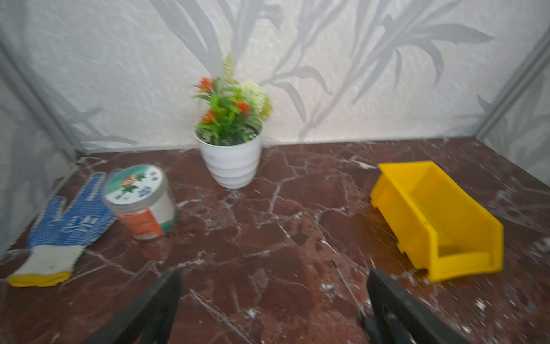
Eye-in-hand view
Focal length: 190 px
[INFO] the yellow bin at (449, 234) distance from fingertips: 408 mm
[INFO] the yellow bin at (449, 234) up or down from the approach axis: down
